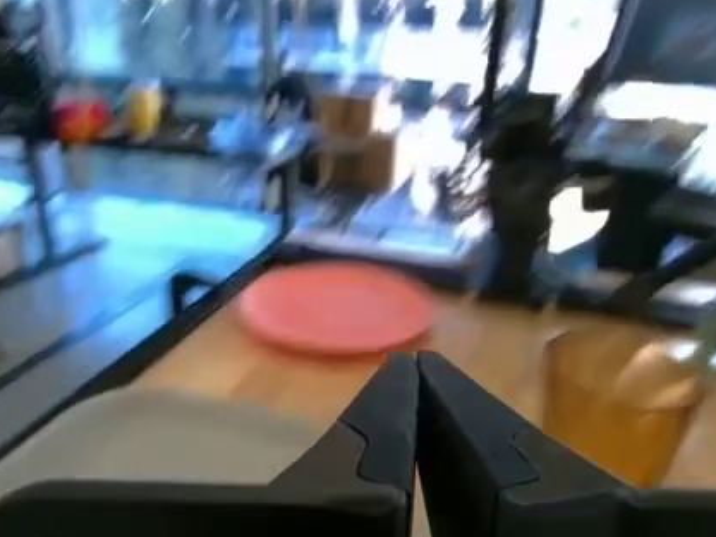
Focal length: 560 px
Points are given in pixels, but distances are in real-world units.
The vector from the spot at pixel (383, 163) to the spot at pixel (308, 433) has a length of 8.6 ft.
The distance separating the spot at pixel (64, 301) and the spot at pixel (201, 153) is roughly 3.5 ft.
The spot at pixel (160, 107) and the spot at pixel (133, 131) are 0.5 ft apart.
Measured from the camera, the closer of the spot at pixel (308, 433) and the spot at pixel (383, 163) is the spot at pixel (308, 433).
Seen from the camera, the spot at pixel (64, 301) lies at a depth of 8.4 ft.
